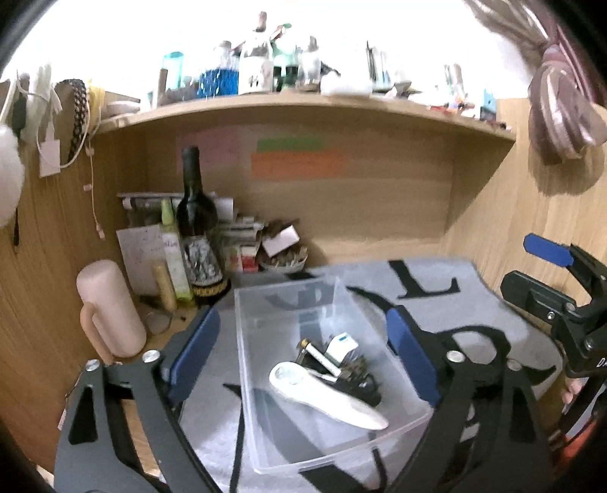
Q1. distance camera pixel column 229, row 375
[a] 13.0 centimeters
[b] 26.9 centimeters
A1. b

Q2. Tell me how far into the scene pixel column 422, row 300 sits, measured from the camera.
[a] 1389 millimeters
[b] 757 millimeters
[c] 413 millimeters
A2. c

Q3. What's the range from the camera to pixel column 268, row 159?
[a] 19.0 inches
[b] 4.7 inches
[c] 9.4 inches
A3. a

